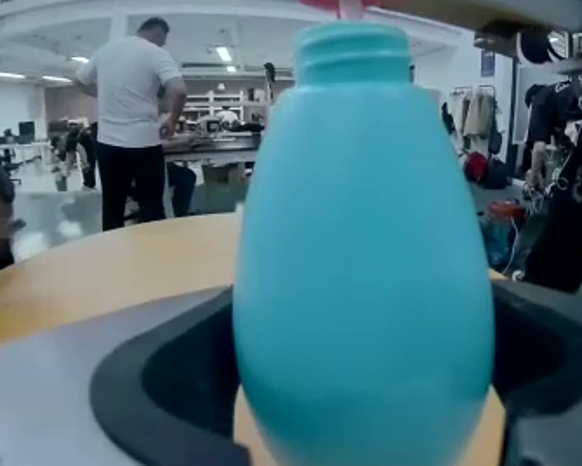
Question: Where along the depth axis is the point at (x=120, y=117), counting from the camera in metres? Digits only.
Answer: 1.24

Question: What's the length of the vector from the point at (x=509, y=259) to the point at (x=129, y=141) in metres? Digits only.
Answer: 2.31

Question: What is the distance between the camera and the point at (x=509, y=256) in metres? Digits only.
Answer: 1.31

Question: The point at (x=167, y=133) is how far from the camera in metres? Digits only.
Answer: 1.31

